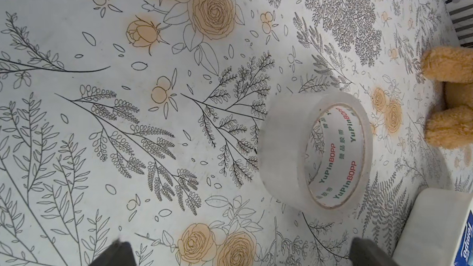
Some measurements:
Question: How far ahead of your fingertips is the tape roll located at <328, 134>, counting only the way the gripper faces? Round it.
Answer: The along-axis distance from the fingertips to the tape roll located at <328, 134> works out to 16 cm.

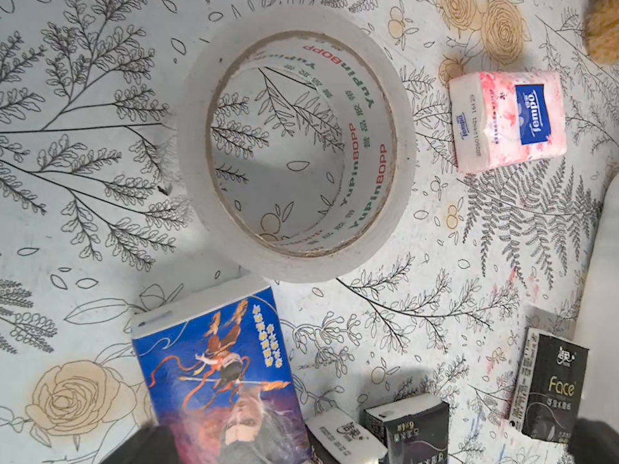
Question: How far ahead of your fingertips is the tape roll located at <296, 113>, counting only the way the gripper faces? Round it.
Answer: The along-axis distance from the fingertips to the tape roll located at <296, 113> works out to 14 cm.

